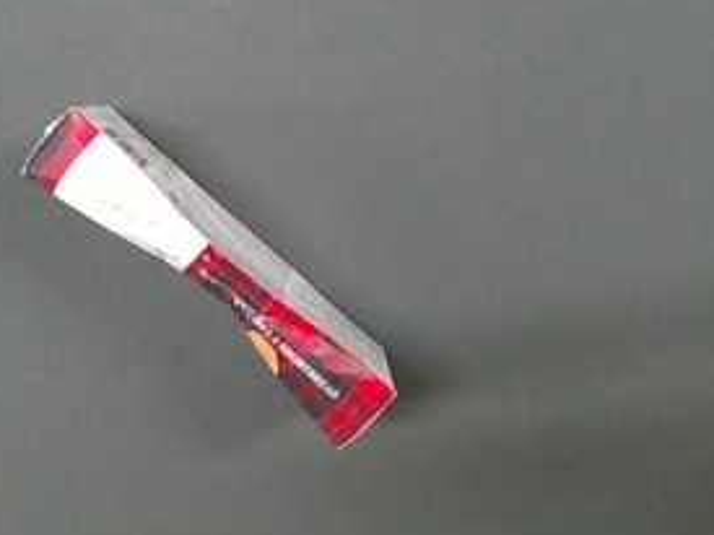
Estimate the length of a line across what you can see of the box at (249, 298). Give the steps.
Real span: about 21.7 cm
Edges: (48, 125), (380, 412)
Span in pixels = sqrt((380 - 48)^2 + (412 - 125)^2) = 439 px
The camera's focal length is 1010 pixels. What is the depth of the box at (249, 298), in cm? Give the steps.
Distance = focal length * real span / span in pixels = 1010 * 21.7 / 439 = 49.9 cm
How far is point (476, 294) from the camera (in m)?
0.594
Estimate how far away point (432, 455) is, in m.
0.612
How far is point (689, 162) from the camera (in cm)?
57.9
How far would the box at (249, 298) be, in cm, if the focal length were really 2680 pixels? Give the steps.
Distance = focal length * real span / span in pixels = 2680 * 21.7 / 439 = 132.5 cm
